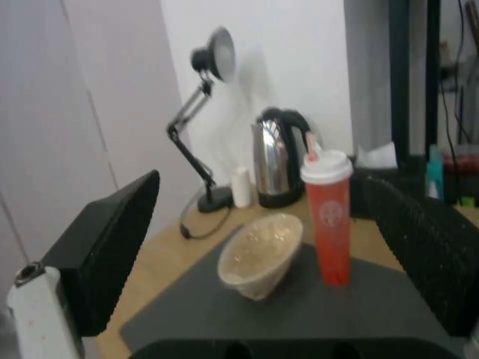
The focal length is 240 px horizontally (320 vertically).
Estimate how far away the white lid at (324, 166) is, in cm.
41.5
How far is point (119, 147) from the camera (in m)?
1.134
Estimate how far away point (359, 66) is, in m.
0.691
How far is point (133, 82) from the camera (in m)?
1.122
